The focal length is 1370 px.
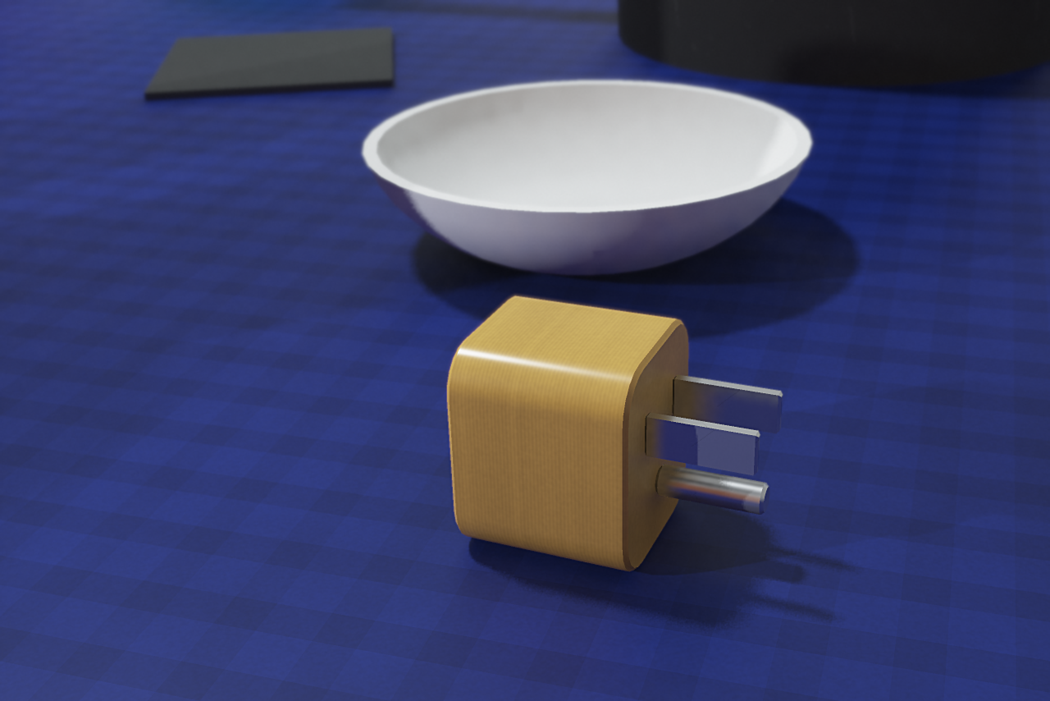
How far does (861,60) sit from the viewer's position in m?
0.44

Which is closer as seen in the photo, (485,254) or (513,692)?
(513,692)

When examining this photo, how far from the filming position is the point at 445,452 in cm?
23.5

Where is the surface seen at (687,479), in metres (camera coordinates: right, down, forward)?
(0.024, 0.019, 0.201)

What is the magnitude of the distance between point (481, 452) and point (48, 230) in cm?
19.0

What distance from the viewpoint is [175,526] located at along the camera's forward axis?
217 millimetres

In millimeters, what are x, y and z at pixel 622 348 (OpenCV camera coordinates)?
(14, 0, 194)

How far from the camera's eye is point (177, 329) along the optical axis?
28.6 centimetres

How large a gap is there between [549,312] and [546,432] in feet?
0.07

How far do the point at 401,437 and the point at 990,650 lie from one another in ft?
0.34

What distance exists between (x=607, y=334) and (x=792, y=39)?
10.71 inches

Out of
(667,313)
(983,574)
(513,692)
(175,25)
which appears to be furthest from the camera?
(175,25)

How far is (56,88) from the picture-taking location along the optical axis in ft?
1.55

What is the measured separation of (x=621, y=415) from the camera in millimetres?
186

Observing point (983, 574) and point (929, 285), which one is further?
point (929, 285)

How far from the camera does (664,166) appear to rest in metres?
0.35

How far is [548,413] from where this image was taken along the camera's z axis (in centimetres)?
19.0

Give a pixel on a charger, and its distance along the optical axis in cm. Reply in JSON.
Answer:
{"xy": [594, 432], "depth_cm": 18.8}
